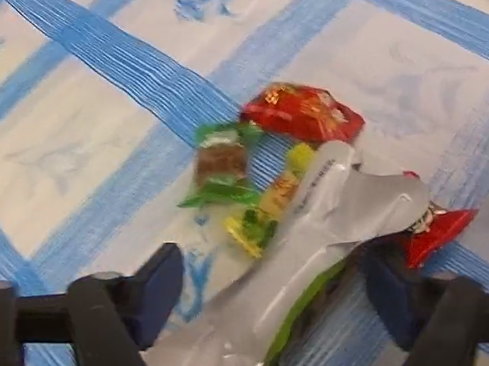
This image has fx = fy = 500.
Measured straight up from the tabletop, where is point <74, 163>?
0.0cm
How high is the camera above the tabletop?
17.1cm
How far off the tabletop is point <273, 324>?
2.8cm
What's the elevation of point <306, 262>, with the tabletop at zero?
2.7cm
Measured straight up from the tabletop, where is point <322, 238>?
2.8cm
